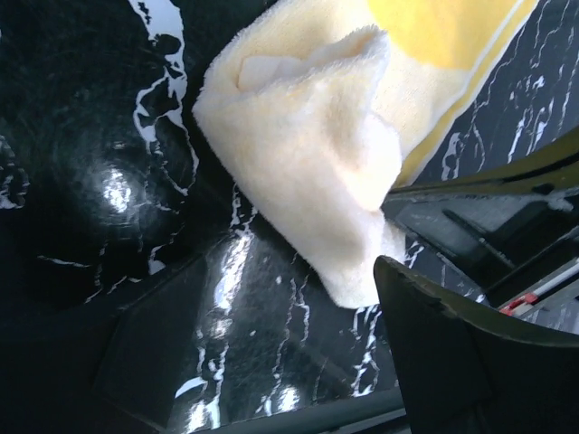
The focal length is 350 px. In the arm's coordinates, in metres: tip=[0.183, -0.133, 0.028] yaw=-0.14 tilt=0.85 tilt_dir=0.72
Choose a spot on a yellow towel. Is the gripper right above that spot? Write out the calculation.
Yellow towel: pixel (298, 154)
Spot straight below the gripper: (254, 249)
Gap right in the image ≈ -0.002 m
Gap up in the image ≈ 0.047 m
Image right, in the arm's axes = (cos(yaw), sin(yaw)) = (cos(-0.14), sin(-0.14)) = (0.990, -0.140)
Image up, in the arm's axes = (-sin(yaw), cos(yaw)) = (0.140, 0.990)
Move = gap right × image right + gap up × image up = -0.002 × (0.990, -0.140) + 0.047 × (0.140, 0.990) = (0.005, 0.047) m
New position = tip + move = (0.183, -0.133) + (0.005, 0.047) = (0.188, -0.086) m
Distance to move = √(0.005² + 0.047²) = 0.047 m
Lined up (within 0.02 m)? 0.047 ≥ 0.02, so no
